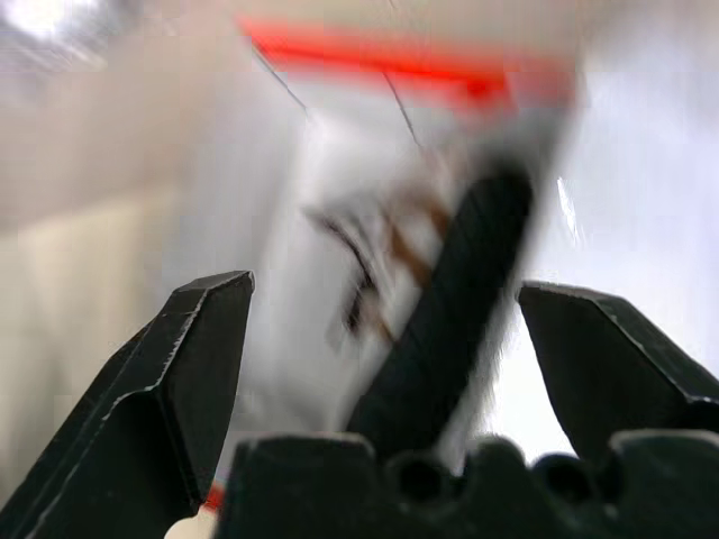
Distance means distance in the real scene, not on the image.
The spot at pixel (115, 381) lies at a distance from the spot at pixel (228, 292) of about 0.029 m.
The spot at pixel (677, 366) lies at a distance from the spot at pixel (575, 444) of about 0.026 m.
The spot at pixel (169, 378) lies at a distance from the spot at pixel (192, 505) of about 0.025 m.
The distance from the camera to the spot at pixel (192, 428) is 0.065 m.
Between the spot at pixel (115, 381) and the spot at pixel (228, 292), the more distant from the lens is the spot at pixel (228, 292).
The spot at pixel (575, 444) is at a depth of 0.080 m.
